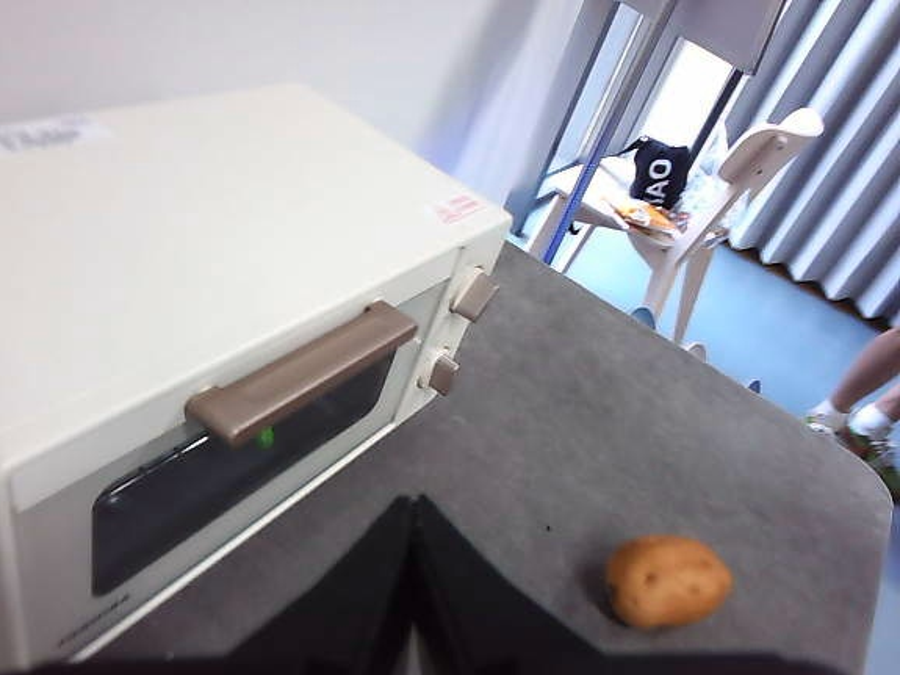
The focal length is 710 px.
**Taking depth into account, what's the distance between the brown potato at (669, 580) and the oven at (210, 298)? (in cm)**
Looks like 35.7 centimeters.

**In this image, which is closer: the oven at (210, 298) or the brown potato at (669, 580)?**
The oven, I think.

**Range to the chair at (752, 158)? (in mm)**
1607 millimeters, roughly.

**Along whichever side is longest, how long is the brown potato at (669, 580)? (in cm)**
Around 8.7 centimeters, longest side.

